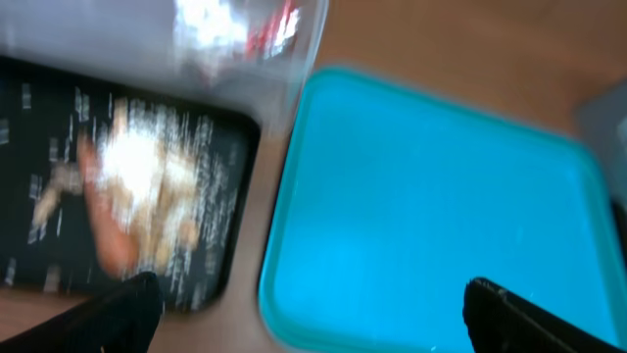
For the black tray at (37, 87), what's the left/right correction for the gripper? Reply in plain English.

Just about 263mm to the left.

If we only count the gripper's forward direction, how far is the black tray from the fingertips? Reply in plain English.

Roughly 235mm ahead of the tips.

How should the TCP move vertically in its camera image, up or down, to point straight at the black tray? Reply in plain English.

It has to go up to point at the black tray.

